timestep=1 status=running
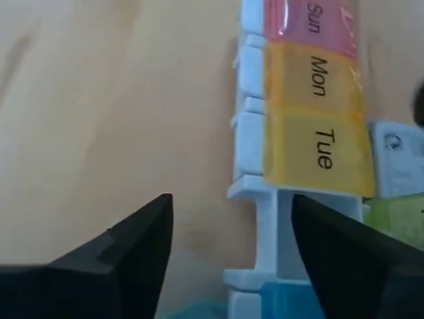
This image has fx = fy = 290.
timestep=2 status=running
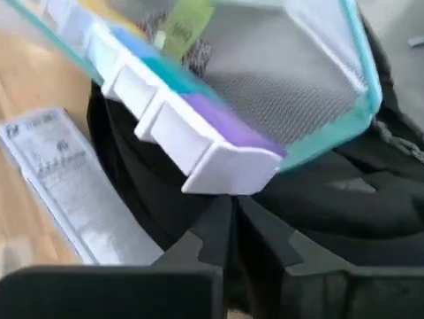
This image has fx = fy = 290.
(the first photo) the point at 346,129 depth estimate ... 0.11 m
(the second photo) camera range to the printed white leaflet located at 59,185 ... 0.21 m
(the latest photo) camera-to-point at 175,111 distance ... 0.10 m
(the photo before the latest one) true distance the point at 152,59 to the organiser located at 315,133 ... 0.09 m
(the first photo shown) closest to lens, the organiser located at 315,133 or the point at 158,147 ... The organiser located at 315,133
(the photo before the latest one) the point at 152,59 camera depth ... 0.14 m
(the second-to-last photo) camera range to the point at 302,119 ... 0.10 m
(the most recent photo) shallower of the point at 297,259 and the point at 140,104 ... The point at 297,259
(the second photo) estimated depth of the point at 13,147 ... 0.21 m
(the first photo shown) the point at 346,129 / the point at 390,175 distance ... 0.03 m
